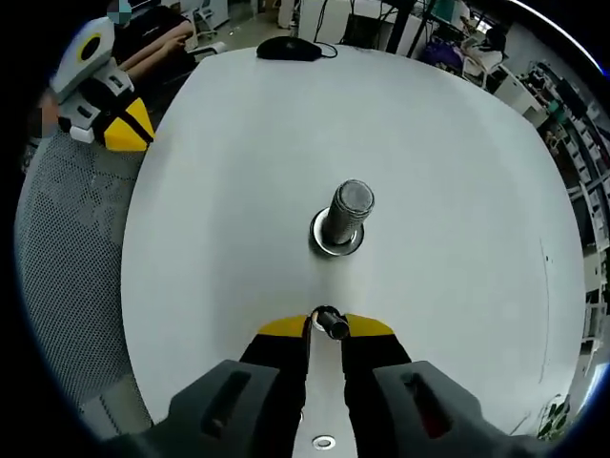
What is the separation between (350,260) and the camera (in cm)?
15.0

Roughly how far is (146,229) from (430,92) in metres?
0.454

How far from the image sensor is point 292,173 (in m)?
0.171

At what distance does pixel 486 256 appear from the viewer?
0.160 meters

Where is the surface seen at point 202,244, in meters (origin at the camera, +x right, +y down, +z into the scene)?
(-0.093, 0.014, 0.144)

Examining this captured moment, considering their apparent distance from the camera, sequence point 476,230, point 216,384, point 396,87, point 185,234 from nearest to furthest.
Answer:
point 216,384 → point 185,234 → point 476,230 → point 396,87

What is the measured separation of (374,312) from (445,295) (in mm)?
71

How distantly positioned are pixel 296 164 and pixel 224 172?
0.068m

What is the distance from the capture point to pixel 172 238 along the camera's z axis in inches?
5.65

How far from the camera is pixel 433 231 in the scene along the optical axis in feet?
0.538

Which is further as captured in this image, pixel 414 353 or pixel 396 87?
pixel 396 87

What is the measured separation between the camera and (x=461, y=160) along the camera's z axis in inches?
7.94

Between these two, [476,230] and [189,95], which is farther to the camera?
[189,95]

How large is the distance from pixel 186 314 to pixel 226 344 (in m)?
0.041

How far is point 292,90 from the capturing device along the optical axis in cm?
21.6

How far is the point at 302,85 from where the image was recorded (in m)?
0.221

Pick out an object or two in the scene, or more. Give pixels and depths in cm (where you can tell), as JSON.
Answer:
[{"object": "shared stud", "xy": [344, 218], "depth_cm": 9.5}, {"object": "washer", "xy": [324, 443]}]

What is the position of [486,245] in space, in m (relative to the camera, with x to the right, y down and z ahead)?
(0.188, 0.021, 0.165)
